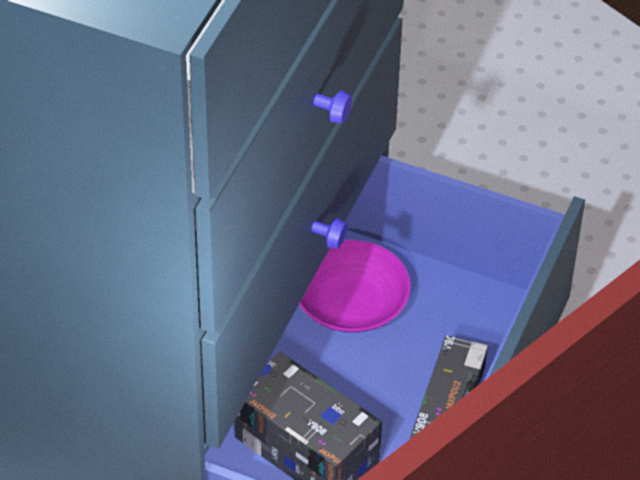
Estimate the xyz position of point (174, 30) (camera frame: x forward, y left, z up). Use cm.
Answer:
(155.8, 10.3, 14.8)

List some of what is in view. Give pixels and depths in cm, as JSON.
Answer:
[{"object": "box", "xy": [307, 425], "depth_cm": 205.7}]

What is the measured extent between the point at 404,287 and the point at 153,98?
2.257 ft

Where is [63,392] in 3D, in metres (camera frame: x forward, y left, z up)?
(1.934, 0.225, -0.134)

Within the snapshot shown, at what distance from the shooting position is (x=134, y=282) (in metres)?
1.77

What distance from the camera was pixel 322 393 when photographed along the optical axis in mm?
2081

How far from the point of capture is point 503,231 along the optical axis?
7.240 feet

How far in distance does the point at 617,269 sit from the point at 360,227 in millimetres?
271

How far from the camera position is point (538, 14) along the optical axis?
2.54 m

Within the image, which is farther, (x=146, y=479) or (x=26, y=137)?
(x=146, y=479)

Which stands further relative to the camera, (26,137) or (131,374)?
(131,374)

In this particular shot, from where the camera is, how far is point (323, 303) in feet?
7.34

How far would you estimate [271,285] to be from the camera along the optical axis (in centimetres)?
192.0

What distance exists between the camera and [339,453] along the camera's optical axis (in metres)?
2.04

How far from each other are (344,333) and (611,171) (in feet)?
1.22

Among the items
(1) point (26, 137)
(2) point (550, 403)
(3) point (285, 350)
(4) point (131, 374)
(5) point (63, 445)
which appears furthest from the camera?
(3) point (285, 350)

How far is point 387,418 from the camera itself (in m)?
2.15

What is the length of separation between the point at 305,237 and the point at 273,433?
21.0 centimetres
